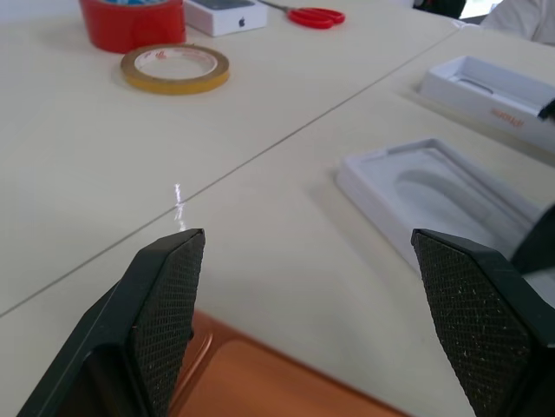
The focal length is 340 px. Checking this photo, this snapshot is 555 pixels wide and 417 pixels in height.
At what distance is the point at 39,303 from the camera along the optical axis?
6.42 inches

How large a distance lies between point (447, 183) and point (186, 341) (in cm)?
22.8

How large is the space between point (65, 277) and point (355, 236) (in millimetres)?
162

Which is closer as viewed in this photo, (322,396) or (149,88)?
(322,396)

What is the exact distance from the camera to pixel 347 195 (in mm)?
238

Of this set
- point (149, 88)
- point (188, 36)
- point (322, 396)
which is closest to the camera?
point (322, 396)

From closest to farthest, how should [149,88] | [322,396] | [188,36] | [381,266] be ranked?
[322,396] < [381,266] < [149,88] < [188,36]

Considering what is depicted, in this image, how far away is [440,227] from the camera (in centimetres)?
22.1

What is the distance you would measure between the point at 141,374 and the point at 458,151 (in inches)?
11.07

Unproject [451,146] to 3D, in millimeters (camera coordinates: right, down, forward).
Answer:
(140, -53, 277)

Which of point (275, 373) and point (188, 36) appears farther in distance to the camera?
point (188, 36)

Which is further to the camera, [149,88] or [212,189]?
[149,88]

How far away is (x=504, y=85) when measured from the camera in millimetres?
390

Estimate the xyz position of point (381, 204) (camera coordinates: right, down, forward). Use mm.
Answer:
(66, -5, 220)

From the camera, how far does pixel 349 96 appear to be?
354mm

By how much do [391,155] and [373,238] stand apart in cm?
9.3

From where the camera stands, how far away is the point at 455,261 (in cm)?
7.9

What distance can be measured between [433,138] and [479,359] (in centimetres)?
24.7

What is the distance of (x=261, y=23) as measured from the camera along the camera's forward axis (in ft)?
1.634

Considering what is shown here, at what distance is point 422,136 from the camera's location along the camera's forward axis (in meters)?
0.306

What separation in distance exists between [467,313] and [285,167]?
0.194m

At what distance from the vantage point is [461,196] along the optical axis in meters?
0.240

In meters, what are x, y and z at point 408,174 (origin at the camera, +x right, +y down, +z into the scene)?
(0.097, -0.028, 0.257)
